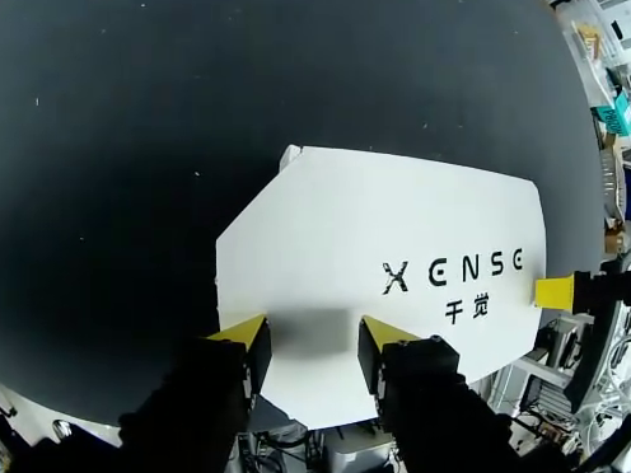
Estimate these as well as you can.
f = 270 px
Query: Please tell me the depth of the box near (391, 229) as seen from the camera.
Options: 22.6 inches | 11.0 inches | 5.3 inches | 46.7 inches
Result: 5.3 inches
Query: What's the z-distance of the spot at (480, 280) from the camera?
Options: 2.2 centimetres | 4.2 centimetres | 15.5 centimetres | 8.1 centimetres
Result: 15.5 centimetres
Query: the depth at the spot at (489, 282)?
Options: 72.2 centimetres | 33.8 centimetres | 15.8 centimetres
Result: 15.8 centimetres
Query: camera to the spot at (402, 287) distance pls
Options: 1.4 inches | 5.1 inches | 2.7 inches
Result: 5.1 inches
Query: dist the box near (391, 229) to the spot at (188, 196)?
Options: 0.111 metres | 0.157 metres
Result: 0.111 metres
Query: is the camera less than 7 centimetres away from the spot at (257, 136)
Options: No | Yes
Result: No
